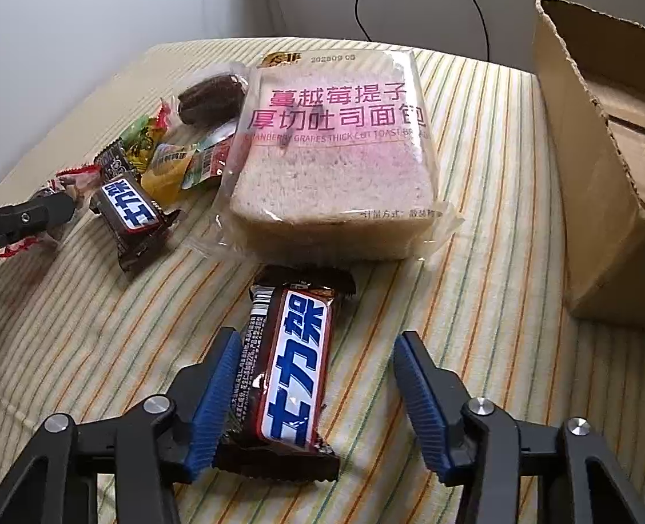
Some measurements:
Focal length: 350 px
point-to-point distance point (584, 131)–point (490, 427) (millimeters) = 130
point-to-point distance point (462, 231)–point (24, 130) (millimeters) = 448
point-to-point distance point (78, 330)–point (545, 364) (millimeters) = 214
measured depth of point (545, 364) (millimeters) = 115
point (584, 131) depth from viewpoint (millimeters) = 116
